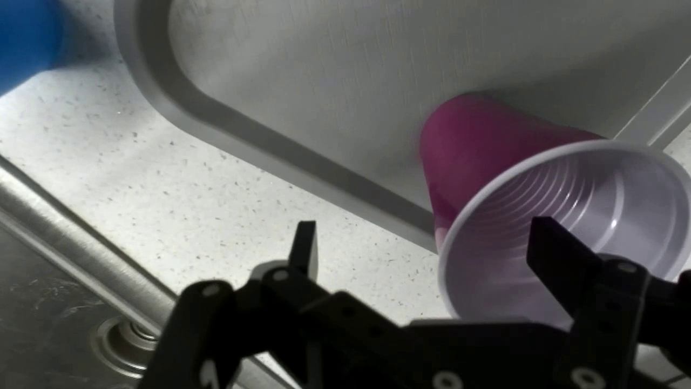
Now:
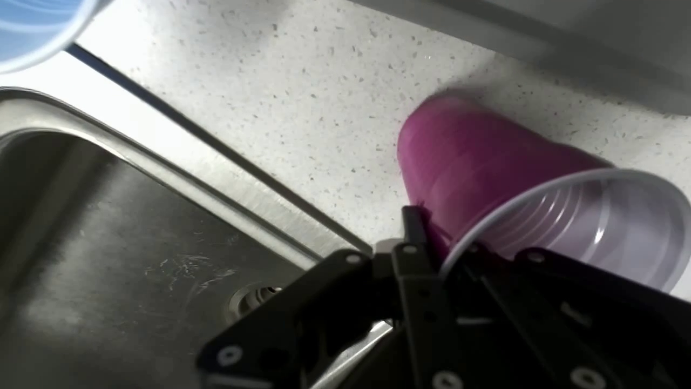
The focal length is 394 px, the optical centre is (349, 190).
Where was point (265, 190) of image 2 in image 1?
[113, 261]
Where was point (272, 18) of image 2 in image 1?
[134, 127]
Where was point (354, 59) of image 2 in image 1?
[205, 172]
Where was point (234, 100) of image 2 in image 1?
[91, 183]
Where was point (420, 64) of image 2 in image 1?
[263, 187]
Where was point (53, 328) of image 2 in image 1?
out of view
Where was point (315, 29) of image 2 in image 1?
[172, 143]
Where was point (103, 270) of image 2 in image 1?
out of view
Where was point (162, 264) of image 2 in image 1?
[31, 283]
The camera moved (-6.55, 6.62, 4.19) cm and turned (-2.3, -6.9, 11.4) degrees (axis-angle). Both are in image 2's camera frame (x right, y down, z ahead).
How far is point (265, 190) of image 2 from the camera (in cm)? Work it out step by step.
Same point in image 1: (113, 261)
Lens distortion: small
With the camera's turn undone = (113, 261) rotated by (2.3, 6.9, -11.4) degrees = (190, 279)
Shift in y = 279 - 190 = 89 px
Pixels from centre = 279 - 190 = 89 px
Depth = (focal length × move down - pixels from centre × move ahead) / shift = (394 × 6.62 - 89 × 4.19) / 89 = (2608.28 - 372.91) / 89 = 2235.37 / 89 = 25.1 cm
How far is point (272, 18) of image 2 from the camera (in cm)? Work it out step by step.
Same point in image 1: (134, 127)
Lens distortion: small
With the camera's turn undone = (134, 127) rotated by (2.3, 6.9, -11.4) degrees = (182, 152)
Shift in y = 152 - 18 = 134 px
Pixels from centre = 152 - 190 = -38 px
Depth = (focal length × move down - pixels from centre × move ahead) / shift = (394 × 6.62 - (-38) × 4.19) / 134 = (2608.28 - (-159.22)) / 134 = 2767.5 / 134 = 20.7 cm
